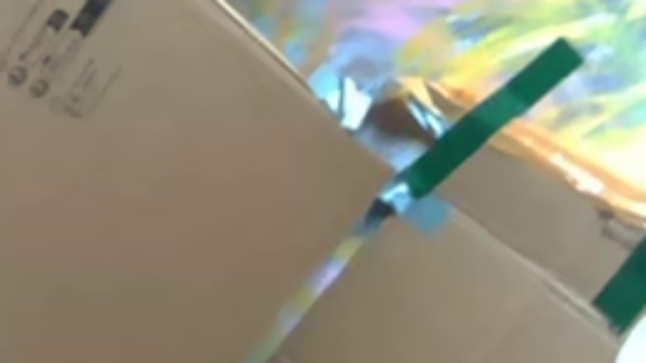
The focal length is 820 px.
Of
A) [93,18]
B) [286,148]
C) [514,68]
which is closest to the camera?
[93,18]

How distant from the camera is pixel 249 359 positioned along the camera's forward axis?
1163 millimetres

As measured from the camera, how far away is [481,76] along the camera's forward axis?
3.846ft

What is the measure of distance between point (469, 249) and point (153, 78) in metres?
0.570

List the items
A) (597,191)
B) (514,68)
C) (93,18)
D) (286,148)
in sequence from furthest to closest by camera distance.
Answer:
1. (514,68)
2. (597,191)
3. (286,148)
4. (93,18)

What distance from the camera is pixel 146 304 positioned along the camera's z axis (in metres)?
0.874

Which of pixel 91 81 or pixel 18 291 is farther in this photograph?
pixel 18 291

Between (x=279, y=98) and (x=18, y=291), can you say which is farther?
(x=279, y=98)

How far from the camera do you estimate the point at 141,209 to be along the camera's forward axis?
2.545ft

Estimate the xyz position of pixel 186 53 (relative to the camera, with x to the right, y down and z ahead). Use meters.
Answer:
(-0.118, -0.109, 0.698)

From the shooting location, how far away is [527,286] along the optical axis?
42.40 inches

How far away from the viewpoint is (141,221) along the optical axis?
78.6 cm

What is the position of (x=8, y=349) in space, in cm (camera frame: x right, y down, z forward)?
(-30.2, 16.1, 73.8)

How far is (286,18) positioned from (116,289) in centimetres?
63.4

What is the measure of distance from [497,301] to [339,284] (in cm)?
21.3

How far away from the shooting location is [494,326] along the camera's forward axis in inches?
42.48

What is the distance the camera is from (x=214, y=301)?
99.1cm

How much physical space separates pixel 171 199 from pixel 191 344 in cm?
28.0

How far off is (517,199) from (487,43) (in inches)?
8.74

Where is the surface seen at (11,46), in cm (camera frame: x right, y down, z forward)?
(-22.0, -9.7, 55.6)

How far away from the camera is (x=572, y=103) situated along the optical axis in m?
1.118

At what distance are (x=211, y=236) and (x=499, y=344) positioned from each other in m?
0.410
